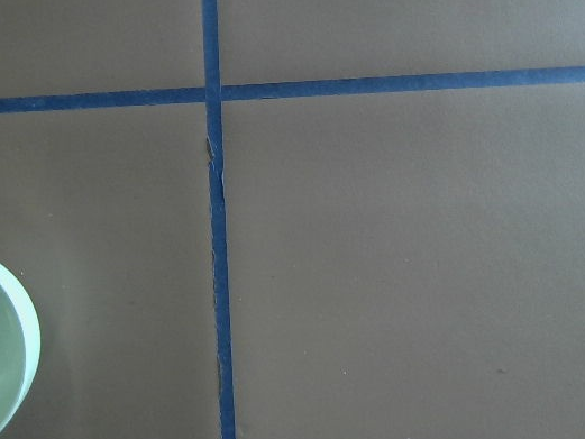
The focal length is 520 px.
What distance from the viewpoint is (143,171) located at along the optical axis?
0.347 meters

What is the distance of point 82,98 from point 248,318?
186mm

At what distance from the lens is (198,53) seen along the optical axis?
1.124ft

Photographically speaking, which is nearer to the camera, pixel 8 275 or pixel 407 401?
pixel 8 275

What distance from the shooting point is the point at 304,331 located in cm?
35.2

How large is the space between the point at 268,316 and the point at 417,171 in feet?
0.454

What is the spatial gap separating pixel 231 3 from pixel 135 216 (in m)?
0.155

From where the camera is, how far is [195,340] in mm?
352

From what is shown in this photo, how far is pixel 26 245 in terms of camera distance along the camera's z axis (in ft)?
1.147

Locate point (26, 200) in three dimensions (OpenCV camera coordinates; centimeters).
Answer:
(-18.2, -1.3, 34.8)

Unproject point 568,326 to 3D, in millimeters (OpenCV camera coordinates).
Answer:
(183, 71, 352)

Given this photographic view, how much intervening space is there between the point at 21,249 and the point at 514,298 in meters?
0.335

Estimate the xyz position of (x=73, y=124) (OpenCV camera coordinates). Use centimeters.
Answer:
(-14.8, -6.5, 34.5)

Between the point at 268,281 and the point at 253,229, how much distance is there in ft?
0.120

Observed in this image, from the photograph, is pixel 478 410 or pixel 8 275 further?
pixel 478 410

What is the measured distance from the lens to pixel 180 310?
0.351 meters

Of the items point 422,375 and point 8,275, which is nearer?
point 8,275

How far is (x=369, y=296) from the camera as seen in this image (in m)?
0.351

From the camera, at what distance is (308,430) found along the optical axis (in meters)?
0.355

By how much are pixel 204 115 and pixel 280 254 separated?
0.348ft

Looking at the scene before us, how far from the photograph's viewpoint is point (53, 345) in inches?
13.91
